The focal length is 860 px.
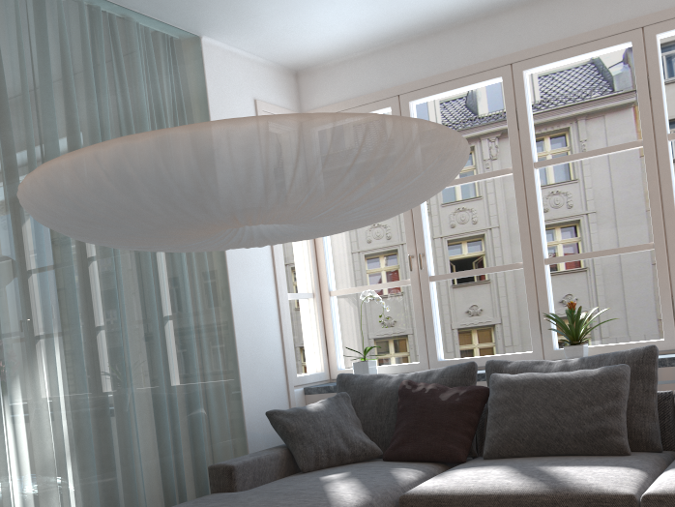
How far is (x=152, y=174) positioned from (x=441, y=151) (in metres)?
0.84

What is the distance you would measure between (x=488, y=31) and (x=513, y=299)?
58.4m

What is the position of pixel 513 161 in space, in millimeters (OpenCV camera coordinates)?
(975, -503, 4862)

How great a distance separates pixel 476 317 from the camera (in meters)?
63.3

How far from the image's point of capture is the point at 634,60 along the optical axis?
4.57 m

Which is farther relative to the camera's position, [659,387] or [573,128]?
[573,128]

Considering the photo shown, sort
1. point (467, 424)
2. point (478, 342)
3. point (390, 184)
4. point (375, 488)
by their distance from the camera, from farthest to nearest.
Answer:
point (478, 342), point (467, 424), point (375, 488), point (390, 184)

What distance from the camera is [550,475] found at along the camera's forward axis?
3371mm

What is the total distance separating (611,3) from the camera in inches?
183

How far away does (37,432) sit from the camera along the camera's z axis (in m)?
3.37

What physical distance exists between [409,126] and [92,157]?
84 cm

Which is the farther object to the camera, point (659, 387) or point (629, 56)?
point (629, 56)

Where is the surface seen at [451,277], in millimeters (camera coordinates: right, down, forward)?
(662, 142, 5033)

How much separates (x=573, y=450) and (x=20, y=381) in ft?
7.78

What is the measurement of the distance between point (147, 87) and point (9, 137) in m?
0.96

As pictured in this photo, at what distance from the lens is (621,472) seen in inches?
130

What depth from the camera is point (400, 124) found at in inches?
92.4

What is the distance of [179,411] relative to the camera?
13.5 feet

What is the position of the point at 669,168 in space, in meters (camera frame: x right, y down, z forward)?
(1.68, -0.42, 4.46)

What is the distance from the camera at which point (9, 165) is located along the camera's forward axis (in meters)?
3.49

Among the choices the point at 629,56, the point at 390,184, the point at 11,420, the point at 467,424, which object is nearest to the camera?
the point at 390,184

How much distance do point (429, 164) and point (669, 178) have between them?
2.37 meters

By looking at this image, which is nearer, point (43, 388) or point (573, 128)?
point (43, 388)
